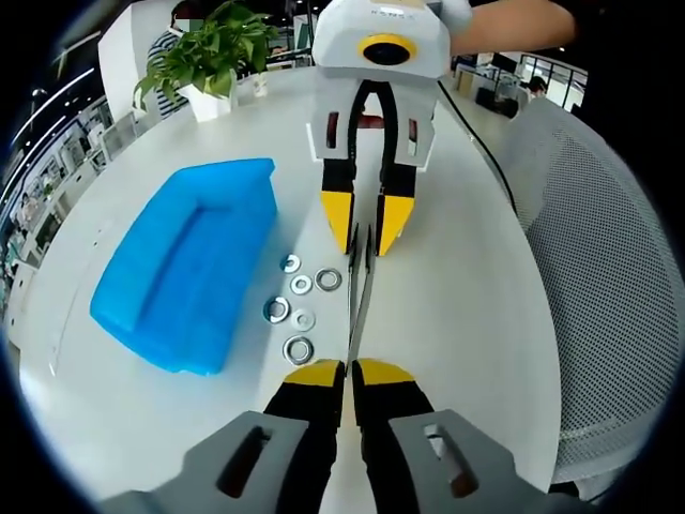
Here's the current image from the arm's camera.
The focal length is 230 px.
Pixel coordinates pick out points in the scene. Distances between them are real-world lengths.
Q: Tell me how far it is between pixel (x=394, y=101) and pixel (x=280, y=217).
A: Approximately 0.137 meters
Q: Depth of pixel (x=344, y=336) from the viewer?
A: Approximately 0.135 meters
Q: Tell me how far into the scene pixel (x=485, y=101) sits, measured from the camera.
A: Approximately 3.235 meters
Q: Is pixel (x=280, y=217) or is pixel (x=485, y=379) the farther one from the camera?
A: Pixel (x=280, y=217)
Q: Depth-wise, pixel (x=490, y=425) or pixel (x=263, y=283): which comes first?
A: Pixel (x=490, y=425)
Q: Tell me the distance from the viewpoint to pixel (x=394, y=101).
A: Approximately 0.120 meters
